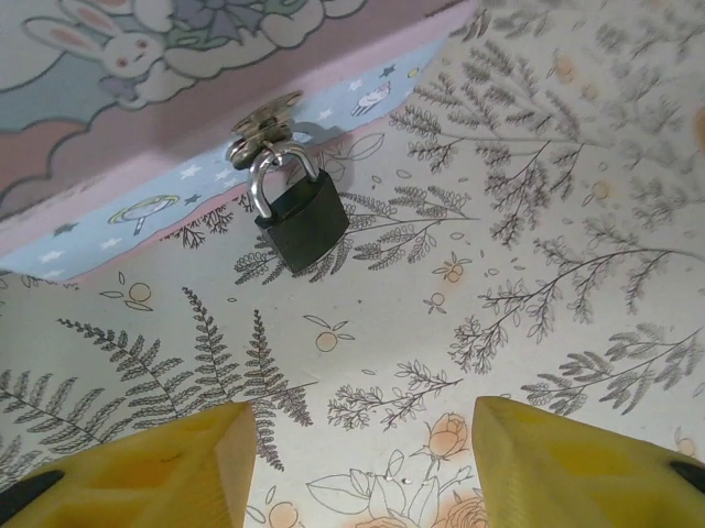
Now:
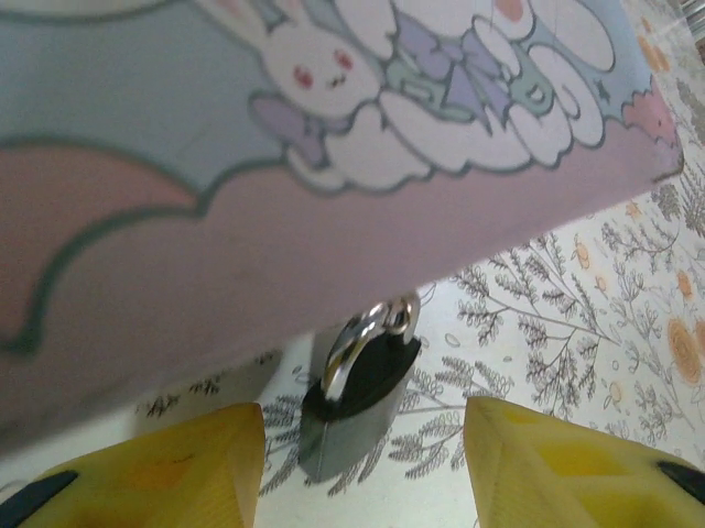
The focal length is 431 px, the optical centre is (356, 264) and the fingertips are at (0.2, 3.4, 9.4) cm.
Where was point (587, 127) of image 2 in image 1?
[343, 2]
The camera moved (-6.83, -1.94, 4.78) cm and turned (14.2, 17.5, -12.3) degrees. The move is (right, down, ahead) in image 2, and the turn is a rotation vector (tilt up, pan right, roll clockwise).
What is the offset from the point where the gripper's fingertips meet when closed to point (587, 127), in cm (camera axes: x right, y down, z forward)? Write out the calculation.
Match in image 1: (343, 2)
Lens distortion: small
With the camera's turn undone = (343, 2) rotated by (-14.2, -17.5, 12.3) degrees = (258, 114)
Parallax in x = 258 − 587 = -329 px
Pixels from centre = 258 − 356 = -98 px
Depth = (focal length × move right − pixels from centre × move ahead) ÷ parallax = (431 × (-6.83) − (-98) × 4.78) ÷ (-329) = (-2943.73 − (-468.44)) ÷ (-329) = -2475.29 ÷ (-329) = 7.5 cm
Right of the camera = (x − centre x) × depth ÷ focal length = (587 − 356) × 7.5 ÷ 431 = 4.0 cm
Down from the camera = (y − centre y) × depth ÷ focal length = (127 − 264) × 7.5 ÷ 431 = -2.4 cm
From the fingertips = (right, down, depth) − fingertips = (4.0, -2.4, 7.5) − (0.2, 3.4, 9.4) = (3.8, -5.8, -1.9) cm
Is that point where the fingertips would close? no
